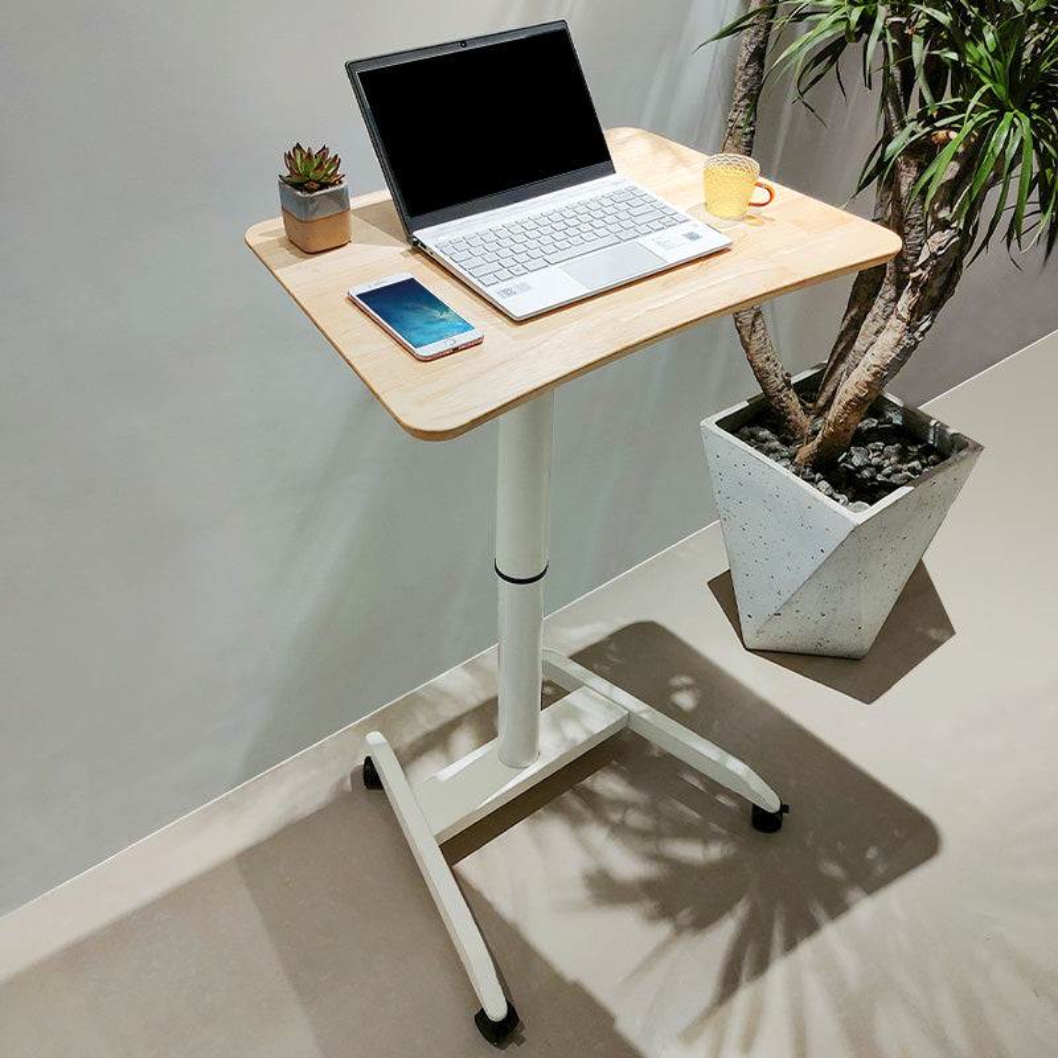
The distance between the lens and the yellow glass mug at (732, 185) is one hundred ninety-six centimetres.
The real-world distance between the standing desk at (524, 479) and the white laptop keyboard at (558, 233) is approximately thirty-four centimetres.
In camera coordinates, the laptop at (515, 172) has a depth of one hundred ninety-seven centimetres.
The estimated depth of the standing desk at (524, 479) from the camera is two hundred eight centimetres.
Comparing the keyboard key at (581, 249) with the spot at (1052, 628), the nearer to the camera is the keyboard key at (581, 249).
